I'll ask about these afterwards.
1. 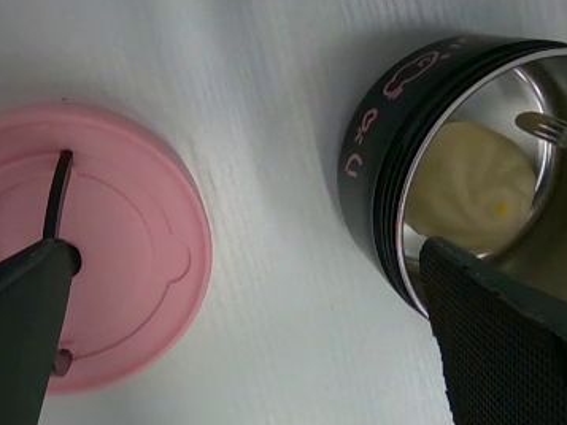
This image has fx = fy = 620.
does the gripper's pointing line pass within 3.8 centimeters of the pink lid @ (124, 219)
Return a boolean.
false
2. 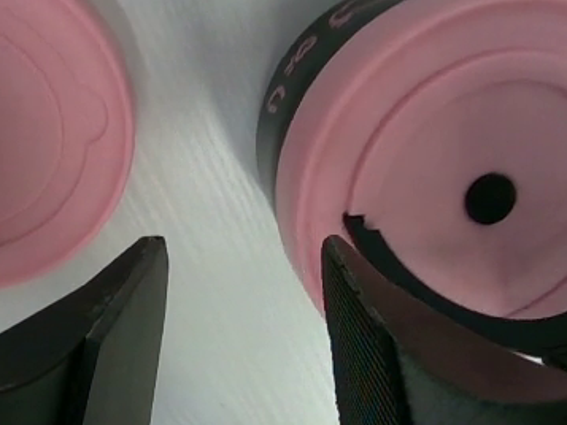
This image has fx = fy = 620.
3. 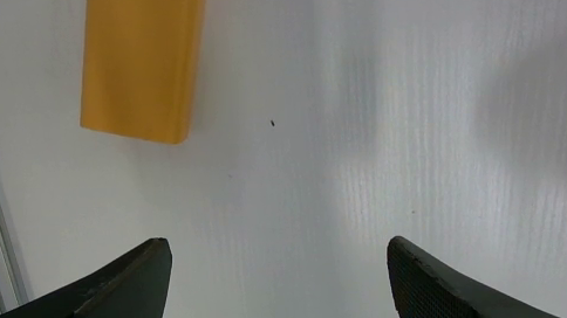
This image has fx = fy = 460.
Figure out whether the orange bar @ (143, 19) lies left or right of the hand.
left
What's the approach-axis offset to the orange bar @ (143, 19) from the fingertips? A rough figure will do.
11 centimeters
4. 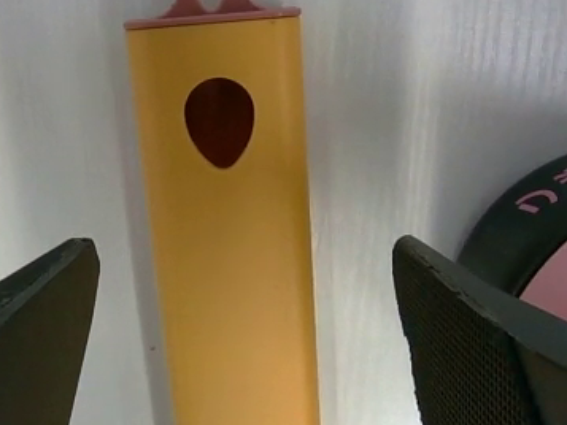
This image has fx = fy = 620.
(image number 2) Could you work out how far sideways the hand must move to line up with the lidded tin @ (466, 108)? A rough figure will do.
right 6 centimeters
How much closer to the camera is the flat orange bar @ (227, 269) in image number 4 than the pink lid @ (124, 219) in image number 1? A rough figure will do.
7 centimeters
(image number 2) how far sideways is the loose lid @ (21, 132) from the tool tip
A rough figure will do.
left 7 centimeters
